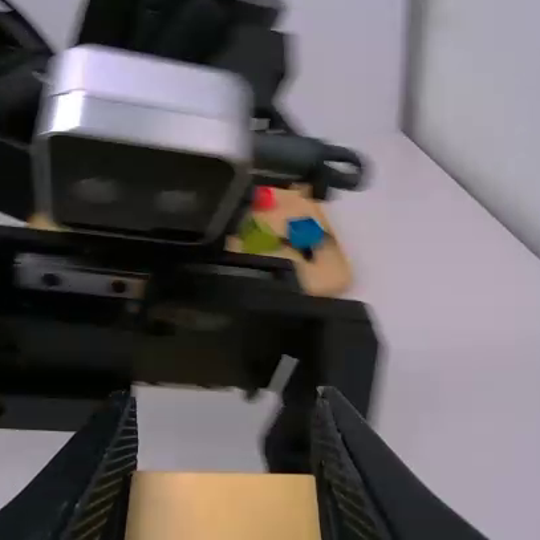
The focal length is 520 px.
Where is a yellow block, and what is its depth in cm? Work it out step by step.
Location: (222, 508)
Edges: (129, 505), (317, 505)
Size in the image = 317 − 129 = 188 px
Physical size ≈ 3.1 cm
Depth = focal length × physical size ÷ size in the image = 520 × 3.1 ÷ 188 = 8.6 cm
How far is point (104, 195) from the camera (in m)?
0.120
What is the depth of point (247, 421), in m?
0.395
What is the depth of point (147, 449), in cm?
38.3
